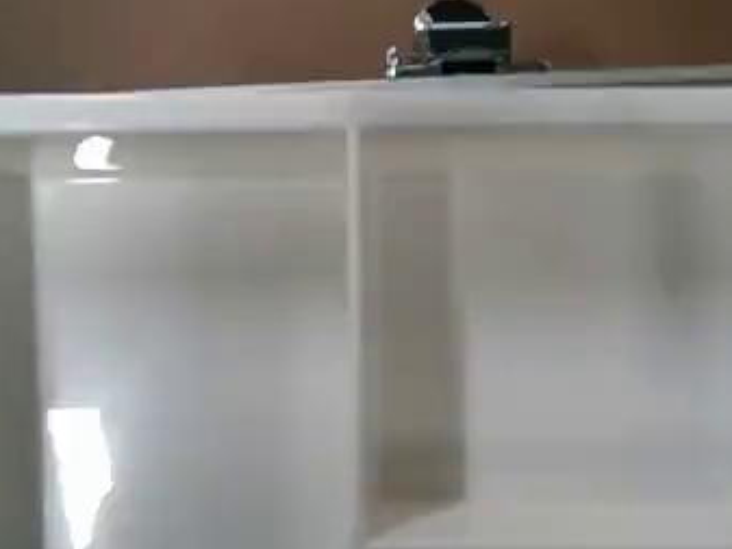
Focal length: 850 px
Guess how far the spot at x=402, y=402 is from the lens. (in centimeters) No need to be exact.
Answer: ~16 centimetres
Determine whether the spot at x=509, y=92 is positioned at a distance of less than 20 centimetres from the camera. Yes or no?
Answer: yes
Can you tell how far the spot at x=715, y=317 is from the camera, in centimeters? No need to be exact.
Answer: ~16 centimetres
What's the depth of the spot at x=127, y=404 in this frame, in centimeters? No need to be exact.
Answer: ~17 centimetres
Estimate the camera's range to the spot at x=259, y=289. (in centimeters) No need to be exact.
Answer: ~17 centimetres
